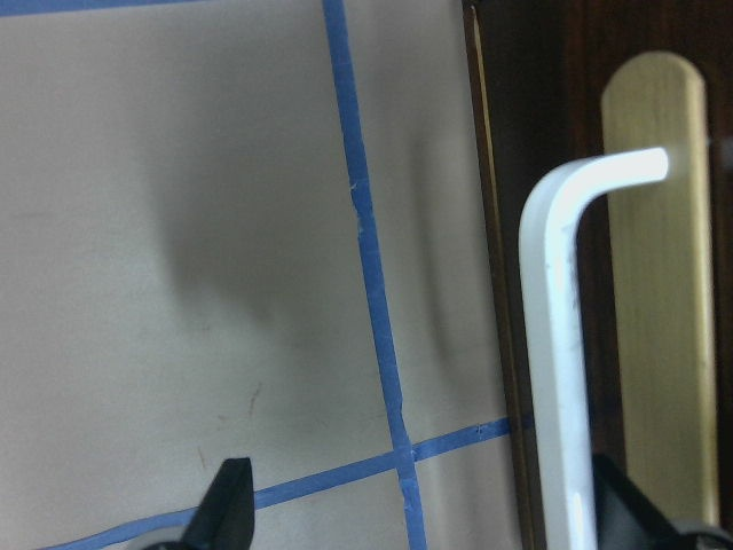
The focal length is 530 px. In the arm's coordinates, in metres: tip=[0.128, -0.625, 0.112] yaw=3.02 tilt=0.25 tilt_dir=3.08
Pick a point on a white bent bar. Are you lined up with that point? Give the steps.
White bent bar: pixel (556, 205)
Where the gripper would land: (339, 368)
Offset right in the image ≈ 0.032 m
Offset up in the image ≈ 0.076 m
Image right, in the arm's axes = (cos(yaw), sin(yaw)) = (cos(3.02), sin(3.02)) = (-0.993, 0.121)
Image up, in the arm's axes = (-sin(yaw), cos(yaw)) = (-0.121, -0.993)
Move = offset right * image right + offset up * image up = 0.032 * (-0.993, 0.121) + 0.076 * (-0.121, -0.993) = (-0.041, -0.072) m
Target = tip + move = (0.128, -0.625) + (-0.041, -0.072) = (0.087, -0.697) m
Distance to move = sqrt((-0.041)^2 + (-0.072)^2) = 0.083 m
Lined up (within 0.02 m)? 0.083 >= 0.02, so no
